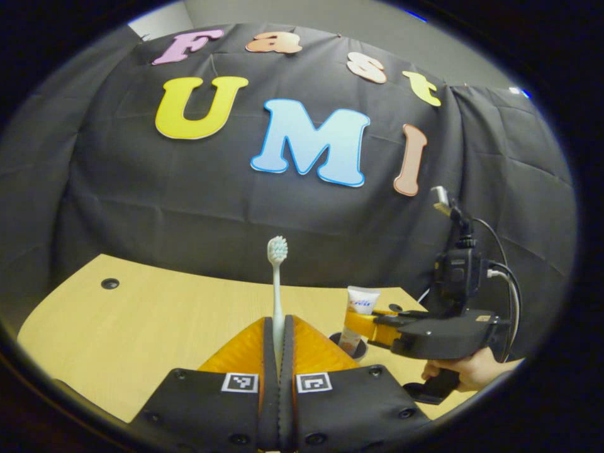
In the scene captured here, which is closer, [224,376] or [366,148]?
[224,376]

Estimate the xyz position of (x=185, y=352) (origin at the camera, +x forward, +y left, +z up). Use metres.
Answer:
(0.260, 0.212, -0.273)

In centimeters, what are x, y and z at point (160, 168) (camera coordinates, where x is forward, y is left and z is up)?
(52.0, 45.9, 22.7)

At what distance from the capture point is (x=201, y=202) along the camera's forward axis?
57.9cm

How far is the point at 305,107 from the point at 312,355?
2.318ft

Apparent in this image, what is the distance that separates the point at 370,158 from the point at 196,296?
740 mm

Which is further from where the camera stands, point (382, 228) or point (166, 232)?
point (382, 228)

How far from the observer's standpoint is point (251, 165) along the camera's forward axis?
580mm

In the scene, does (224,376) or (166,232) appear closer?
(224,376)

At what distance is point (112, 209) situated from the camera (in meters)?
0.496

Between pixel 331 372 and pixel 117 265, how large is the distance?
715 mm

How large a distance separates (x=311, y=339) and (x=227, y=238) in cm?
57.3

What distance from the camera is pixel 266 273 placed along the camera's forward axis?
2.172 feet

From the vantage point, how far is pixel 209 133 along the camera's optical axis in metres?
0.521

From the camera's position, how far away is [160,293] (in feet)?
1.318

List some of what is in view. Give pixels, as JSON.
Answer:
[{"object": "toothbrush", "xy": [277, 277]}, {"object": "cup", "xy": [360, 347]}]

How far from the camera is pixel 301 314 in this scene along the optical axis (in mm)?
493

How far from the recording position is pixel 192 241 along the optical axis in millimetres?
595
